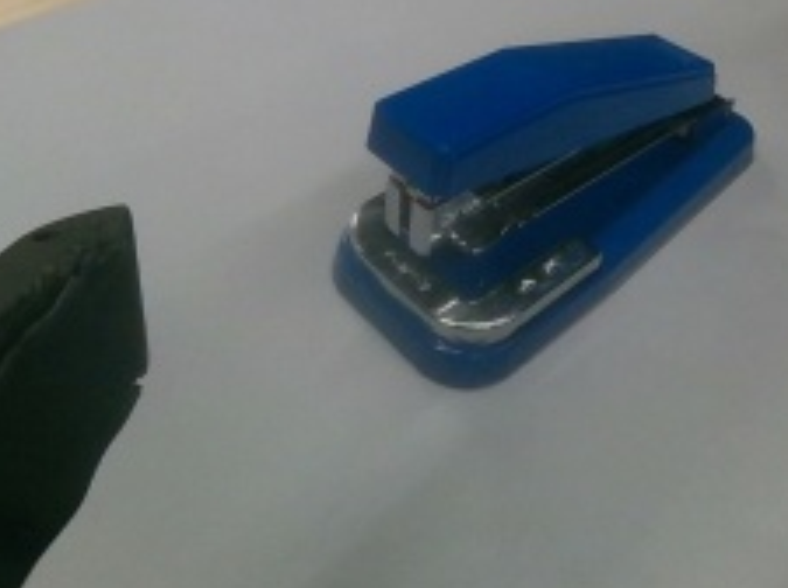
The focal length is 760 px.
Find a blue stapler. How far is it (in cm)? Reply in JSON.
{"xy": [558, 148], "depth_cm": 17.7}
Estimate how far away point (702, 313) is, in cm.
19.5
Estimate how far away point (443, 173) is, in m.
0.153
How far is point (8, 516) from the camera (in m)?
0.065
